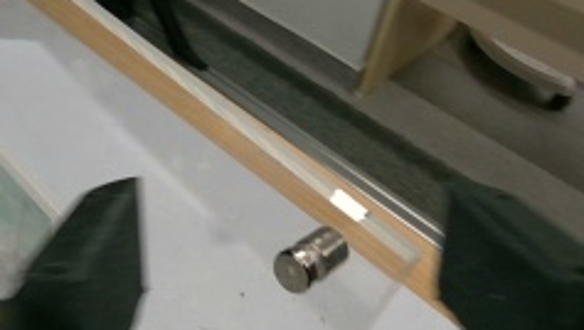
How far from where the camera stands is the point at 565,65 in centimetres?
122.7

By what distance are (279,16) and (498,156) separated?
73.8cm

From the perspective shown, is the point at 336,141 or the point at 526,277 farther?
the point at 336,141

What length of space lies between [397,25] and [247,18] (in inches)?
18.67

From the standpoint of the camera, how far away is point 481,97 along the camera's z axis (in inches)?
66.30

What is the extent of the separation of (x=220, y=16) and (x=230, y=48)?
16.3 cm

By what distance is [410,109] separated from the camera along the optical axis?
157.2 centimetres

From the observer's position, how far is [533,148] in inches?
60.66

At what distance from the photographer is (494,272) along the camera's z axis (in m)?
0.080

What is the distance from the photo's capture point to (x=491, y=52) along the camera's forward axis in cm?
171.9

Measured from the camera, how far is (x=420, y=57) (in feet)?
5.866

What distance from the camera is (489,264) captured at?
0.266 ft

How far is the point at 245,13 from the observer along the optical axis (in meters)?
1.682

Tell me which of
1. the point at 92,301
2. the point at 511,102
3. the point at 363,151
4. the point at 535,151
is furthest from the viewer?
the point at 511,102

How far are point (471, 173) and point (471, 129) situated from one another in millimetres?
185

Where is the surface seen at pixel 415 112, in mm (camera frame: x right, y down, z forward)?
(347, -150, 1570)

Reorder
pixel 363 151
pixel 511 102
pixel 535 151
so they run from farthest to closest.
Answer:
pixel 511 102 > pixel 535 151 > pixel 363 151

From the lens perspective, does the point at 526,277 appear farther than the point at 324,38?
No

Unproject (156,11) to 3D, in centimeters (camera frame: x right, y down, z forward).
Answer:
(-39.3, -44.5, 153.1)

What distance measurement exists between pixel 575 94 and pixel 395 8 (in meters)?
0.761

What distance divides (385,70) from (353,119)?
21.7cm

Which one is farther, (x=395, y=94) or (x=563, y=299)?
(x=395, y=94)

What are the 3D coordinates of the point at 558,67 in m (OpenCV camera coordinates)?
(0.583, -0.214, 1.239)
